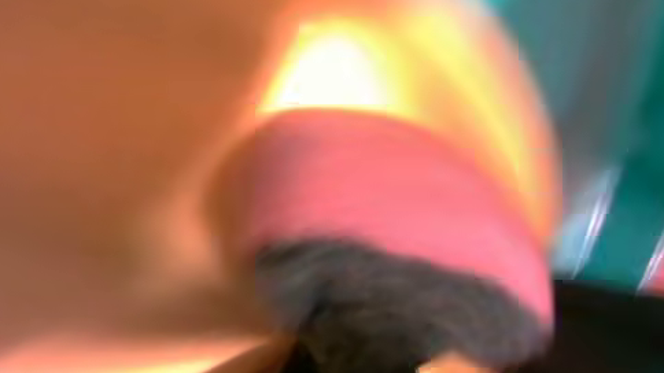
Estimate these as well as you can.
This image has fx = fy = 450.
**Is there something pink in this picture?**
Yes, there is a pink object near the middle.

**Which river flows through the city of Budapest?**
The Danube

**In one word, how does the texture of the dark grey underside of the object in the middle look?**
Fuzzy

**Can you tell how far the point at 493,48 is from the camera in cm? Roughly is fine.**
8

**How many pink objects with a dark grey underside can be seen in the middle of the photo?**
Just one

